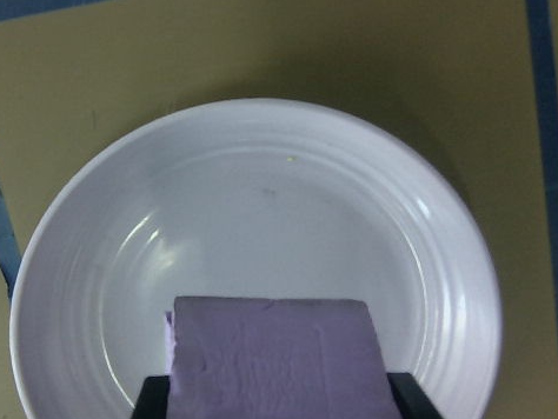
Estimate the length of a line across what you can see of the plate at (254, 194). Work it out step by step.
Real size ≈ 19.1 cm
Opposite edges: (14, 295), (489, 253)
Size in pixels = √((489 - 14)² + (295 - 253)²) = 477 px
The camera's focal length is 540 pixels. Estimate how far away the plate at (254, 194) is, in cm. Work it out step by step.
Depth = focal length × real size / size in pixels = 540 × 19.1 / 477 = 21.6 cm
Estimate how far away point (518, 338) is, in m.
0.253
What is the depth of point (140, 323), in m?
0.241
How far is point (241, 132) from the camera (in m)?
0.217
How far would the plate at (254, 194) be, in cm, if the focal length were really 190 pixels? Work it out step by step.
Depth = focal length × real size / size in pixels = 190 × 19.1 / 477 = 7.6 cm
